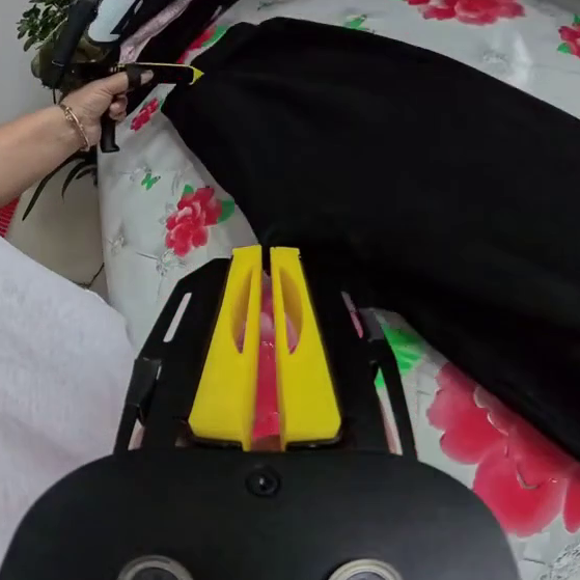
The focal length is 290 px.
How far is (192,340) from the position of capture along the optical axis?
3.13 inches

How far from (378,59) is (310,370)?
274mm

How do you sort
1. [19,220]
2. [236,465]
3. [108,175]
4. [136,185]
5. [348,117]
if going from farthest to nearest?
[19,220] > [108,175] > [136,185] > [348,117] > [236,465]

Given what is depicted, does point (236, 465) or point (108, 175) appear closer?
point (236, 465)

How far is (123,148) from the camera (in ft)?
1.455

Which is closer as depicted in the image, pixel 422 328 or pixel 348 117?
pixel 422 328

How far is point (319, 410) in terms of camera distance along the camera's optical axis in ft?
0.217

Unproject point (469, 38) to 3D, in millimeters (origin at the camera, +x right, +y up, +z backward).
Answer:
(183, 228, -184)

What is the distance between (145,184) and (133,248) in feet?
0.341

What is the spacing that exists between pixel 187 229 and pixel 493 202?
0.900ft

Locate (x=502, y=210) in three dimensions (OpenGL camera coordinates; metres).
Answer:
(0.130, 0.044, -0.148)

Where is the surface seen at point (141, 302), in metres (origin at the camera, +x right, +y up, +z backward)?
(-0.162, -0.016, -0.293)

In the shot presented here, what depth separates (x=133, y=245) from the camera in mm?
331

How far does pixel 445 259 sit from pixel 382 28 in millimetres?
281

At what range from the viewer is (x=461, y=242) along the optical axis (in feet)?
0.501

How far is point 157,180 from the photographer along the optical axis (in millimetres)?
350

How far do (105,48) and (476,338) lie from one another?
59.8cm

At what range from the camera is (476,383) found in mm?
144

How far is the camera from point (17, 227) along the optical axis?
1168 mm

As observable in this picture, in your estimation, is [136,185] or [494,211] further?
[136,185]

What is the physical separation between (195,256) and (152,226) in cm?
10.0

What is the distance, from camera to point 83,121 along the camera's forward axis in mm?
249

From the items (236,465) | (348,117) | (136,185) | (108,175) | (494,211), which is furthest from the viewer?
(108,175)
